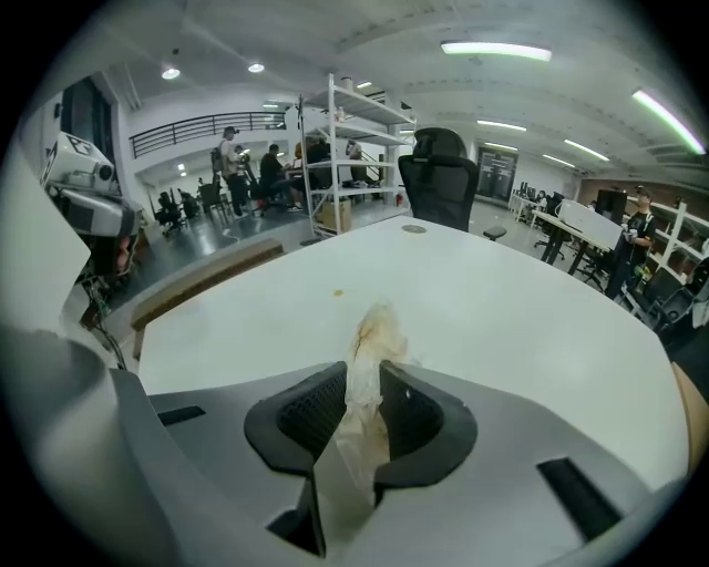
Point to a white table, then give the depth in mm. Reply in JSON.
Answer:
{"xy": [510, 320], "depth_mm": 146}

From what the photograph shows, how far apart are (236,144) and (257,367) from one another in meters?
3.962

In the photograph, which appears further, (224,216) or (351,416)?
(224,216)

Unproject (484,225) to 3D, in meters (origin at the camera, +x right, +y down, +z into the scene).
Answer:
(2.785, -1.274, 3.205)

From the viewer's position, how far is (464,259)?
0.254 meters

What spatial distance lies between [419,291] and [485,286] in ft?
0.328

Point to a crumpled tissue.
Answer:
[370,333]

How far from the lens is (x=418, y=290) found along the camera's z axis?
7.54 inches

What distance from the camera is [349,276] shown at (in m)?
0.217

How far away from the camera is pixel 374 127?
2.518m

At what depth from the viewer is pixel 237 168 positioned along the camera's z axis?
7.336ft

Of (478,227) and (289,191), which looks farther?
(478,227)

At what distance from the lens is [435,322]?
0.151 meters

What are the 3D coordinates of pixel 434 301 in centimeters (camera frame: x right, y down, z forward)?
(8.0, 2.3, 17.5)

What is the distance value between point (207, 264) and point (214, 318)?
79.36 inches

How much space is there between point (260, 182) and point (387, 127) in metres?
2.613

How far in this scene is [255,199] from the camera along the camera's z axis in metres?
2.639

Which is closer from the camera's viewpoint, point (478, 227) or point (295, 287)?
point (295, 287)

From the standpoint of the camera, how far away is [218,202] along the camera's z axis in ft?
7.875

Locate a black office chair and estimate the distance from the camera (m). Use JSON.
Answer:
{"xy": [440, 178], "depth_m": 0.670}
